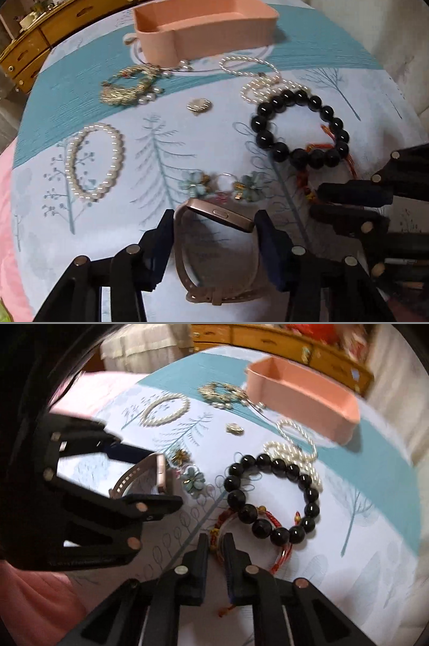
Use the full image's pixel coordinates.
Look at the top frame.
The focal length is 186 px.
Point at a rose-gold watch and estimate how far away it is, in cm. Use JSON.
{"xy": [219, 215], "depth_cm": 11.1}
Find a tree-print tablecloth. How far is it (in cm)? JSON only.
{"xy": [160, 150], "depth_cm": 15.0}
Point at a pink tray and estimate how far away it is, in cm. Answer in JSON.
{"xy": [205, 28], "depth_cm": 15.3}
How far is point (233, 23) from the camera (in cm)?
15.6
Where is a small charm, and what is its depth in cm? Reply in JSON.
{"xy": [199, 105], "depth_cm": 16.1}
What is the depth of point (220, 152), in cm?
14.8
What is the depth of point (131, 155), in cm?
14.9
